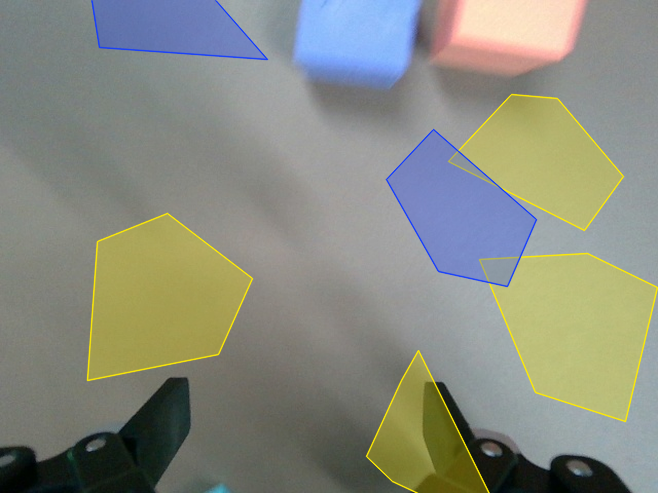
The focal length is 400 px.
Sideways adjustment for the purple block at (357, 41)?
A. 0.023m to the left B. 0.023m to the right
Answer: B
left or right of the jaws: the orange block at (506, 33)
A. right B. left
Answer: A
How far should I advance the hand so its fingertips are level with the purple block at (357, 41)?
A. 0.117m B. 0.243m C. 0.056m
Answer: C
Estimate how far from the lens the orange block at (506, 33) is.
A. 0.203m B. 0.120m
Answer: A
